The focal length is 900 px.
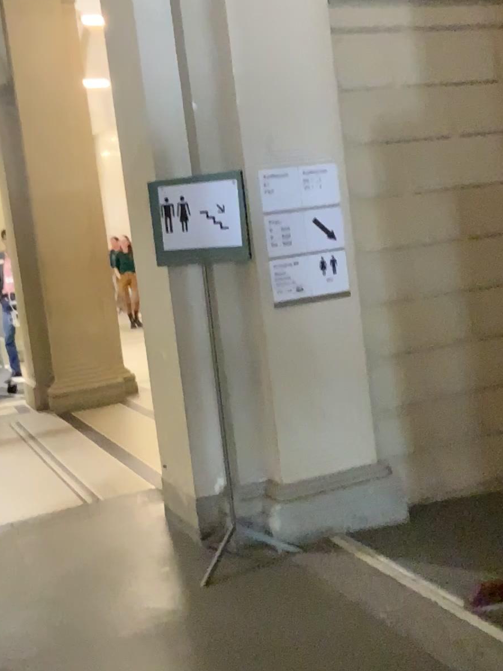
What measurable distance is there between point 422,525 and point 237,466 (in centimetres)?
97

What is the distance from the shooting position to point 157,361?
4.78 m

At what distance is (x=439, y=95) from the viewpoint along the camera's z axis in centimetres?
483

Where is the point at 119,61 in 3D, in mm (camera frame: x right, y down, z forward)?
(-666, -1380, 4491)

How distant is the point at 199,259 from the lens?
4280 millimetres

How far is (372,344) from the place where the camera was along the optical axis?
4.64 m

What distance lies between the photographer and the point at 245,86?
4265 millimetres

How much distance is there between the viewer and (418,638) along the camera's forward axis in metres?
3.28

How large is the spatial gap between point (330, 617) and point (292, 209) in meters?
1.90

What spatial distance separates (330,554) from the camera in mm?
4194

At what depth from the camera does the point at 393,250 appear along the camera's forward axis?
15.7 ft

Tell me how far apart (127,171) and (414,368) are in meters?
1.85

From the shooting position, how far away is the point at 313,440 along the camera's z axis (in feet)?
14.7

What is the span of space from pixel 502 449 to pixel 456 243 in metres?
1.16

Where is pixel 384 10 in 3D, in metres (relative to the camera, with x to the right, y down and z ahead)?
(0.70, -1.71, 4.68)

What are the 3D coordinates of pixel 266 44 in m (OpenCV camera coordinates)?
(0.07, -1.39, 4.26)

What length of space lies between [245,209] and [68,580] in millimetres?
1937
